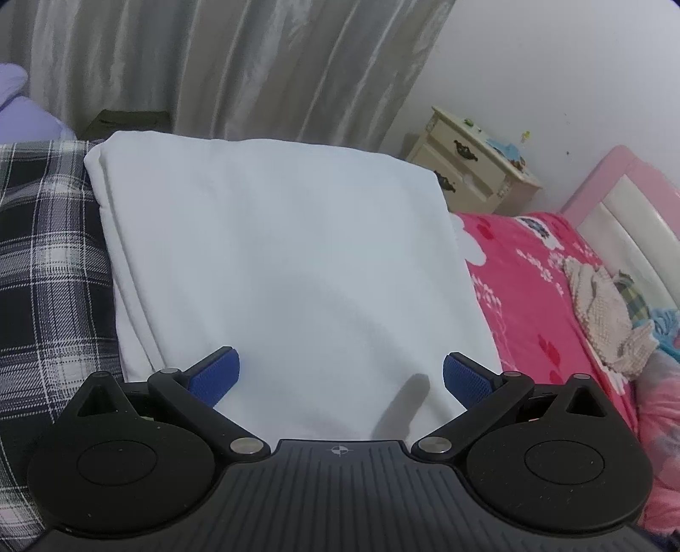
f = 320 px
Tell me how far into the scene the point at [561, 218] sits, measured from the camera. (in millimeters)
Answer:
1132mm
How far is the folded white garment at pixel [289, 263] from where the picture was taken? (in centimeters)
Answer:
16.8cm
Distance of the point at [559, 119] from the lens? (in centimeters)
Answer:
113.2cm
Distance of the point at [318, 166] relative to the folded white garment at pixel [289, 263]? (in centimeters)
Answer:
8.5cm
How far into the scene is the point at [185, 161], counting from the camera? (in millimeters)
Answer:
173mm
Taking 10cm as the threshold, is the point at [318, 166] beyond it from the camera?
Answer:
yep
